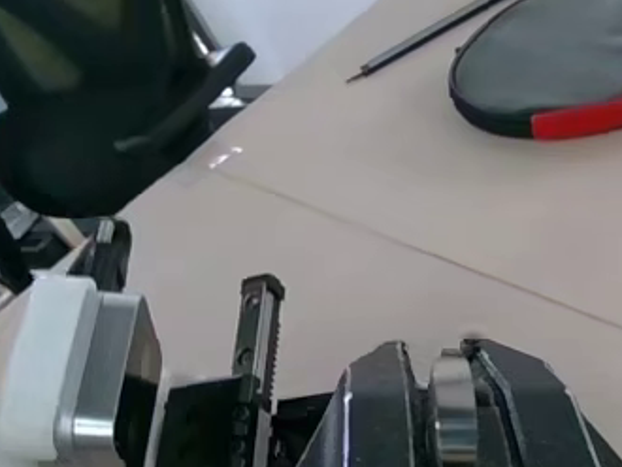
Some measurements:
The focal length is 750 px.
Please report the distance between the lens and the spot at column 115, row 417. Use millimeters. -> About 170 millimeters.
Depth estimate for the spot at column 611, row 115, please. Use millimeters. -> Maybe 407 millimeters.
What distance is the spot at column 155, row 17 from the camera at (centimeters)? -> 102.5 centimeters.
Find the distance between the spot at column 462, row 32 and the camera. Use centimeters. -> 61.1 centimeters or so.
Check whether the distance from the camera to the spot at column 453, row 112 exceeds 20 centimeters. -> Yes.
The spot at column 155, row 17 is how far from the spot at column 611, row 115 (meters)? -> They're about 0.752 meters apart.
